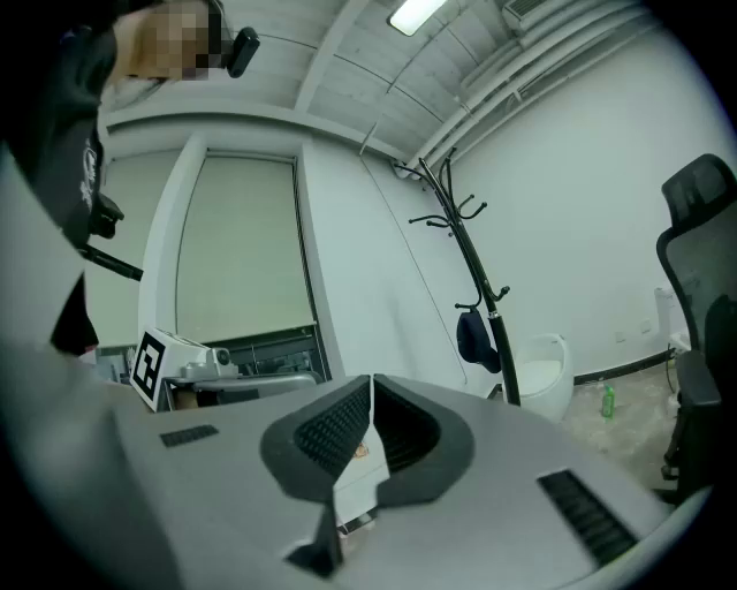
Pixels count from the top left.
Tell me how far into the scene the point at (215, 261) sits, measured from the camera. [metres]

0.794 metres.

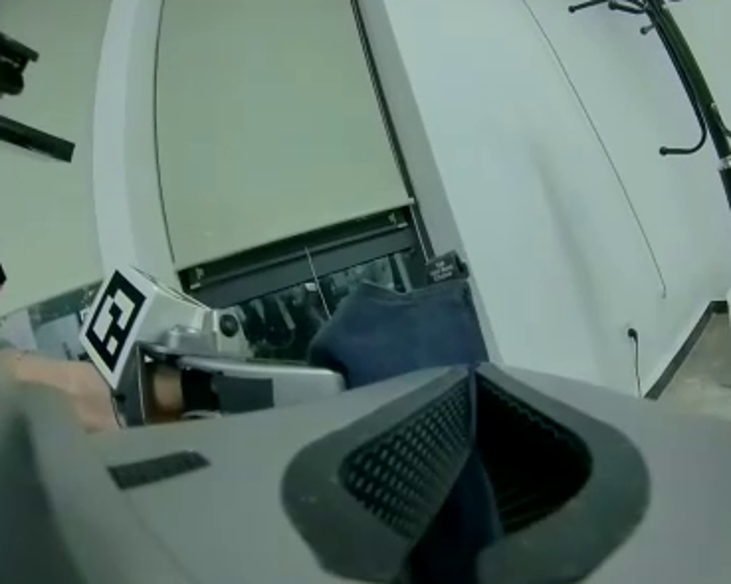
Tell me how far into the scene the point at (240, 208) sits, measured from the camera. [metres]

0.911 metres.

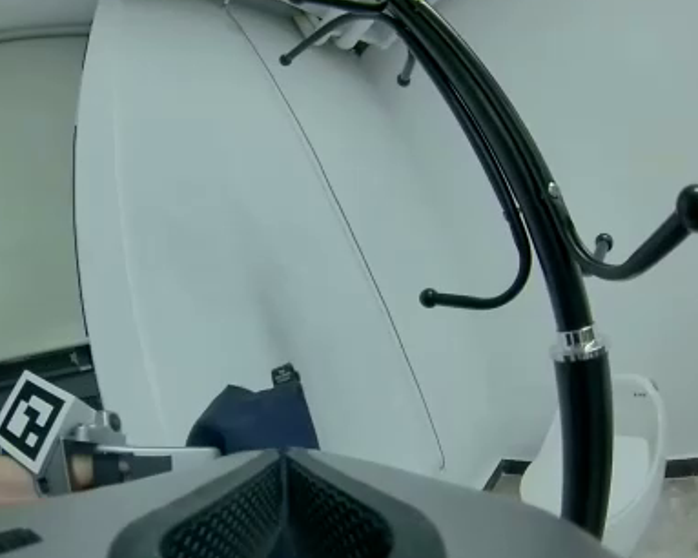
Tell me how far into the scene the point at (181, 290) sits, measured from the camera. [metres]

0.535 metres.

